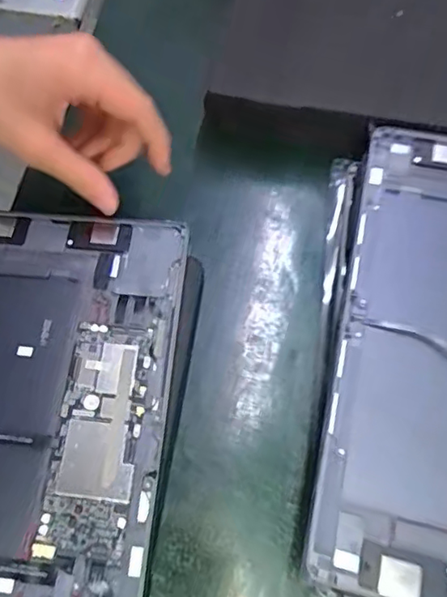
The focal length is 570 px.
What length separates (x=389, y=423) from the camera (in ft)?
0.947

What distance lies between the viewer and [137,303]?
33.6 cm

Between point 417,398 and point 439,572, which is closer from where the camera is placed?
point 439,572

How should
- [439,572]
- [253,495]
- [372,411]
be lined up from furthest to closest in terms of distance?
[253,495] → [372,411] → [439,572]

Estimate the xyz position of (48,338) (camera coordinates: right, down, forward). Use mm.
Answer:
(-103, 23, 329)

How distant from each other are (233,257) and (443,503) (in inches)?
7.49

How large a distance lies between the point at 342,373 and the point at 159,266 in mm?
125

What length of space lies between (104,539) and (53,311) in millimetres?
130

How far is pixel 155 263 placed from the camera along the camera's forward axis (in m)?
0.349

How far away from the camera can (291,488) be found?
1.056 ft

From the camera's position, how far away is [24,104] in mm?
305

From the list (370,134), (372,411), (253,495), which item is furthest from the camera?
(370,134)

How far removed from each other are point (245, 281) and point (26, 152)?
158 millimetres

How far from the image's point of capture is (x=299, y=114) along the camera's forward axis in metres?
0.383

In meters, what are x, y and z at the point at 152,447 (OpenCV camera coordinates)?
(-0.039, 0.079, 0.304)

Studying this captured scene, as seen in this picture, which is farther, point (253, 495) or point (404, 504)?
point (253, 495)

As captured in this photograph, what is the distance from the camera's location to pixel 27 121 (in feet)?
1.012

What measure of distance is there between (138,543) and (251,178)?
0.248 m

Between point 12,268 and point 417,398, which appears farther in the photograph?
point 12,268

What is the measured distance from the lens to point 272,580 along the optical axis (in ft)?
0.997

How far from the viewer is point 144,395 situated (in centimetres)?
31.5

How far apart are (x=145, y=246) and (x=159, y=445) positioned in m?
0.121

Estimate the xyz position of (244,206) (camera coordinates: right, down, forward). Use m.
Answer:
(0.014, -0.065, 0.399)
